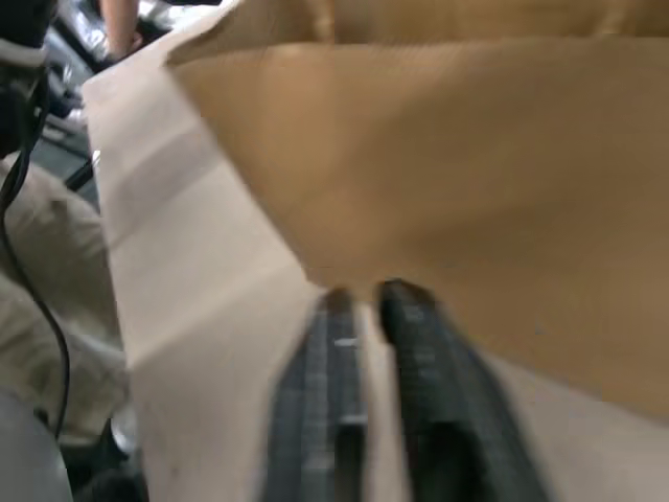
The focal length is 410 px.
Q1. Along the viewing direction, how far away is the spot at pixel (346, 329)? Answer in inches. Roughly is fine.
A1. ~3 inches

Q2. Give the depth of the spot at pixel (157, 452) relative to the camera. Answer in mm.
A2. ~215 millimetres

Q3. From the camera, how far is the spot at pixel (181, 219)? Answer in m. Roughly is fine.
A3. ~0.33 metres

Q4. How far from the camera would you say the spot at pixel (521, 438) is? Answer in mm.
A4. ~63 millimetres

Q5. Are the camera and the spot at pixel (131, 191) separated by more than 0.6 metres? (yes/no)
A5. No

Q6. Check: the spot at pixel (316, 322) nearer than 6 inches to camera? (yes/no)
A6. Yes

